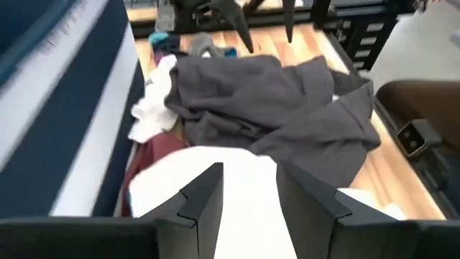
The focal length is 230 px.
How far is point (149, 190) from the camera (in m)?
0.29
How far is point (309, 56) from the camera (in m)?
0.56
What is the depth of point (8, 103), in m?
0.15
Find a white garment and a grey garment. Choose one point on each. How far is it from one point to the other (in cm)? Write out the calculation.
White garment: pixel (157, 118), depth ≈ 39.7 cm
Grey garment: pixel (253, 105), depth ≈ 36.4 cm
Difference in the image plane ≈ 16.2 cm
Depth difference = 39.7 - 36.4 = 3.3 cm
Total distance = √(difference in the image plane² + depth difference²) = √(16.2² + 3.3²) = 16.5 cm
